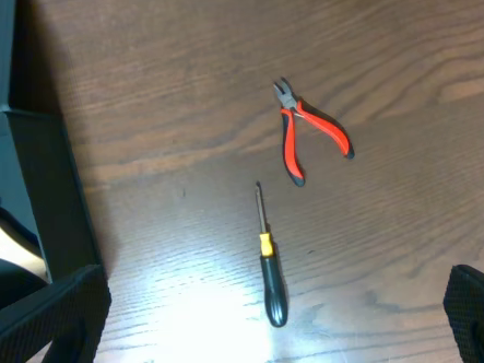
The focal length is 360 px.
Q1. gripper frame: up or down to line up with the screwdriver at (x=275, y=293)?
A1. down

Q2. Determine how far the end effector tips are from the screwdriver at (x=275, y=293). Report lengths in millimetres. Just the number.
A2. 292

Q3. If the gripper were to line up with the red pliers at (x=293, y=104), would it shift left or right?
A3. right

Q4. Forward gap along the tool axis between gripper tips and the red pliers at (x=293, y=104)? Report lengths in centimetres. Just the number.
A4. 28.6

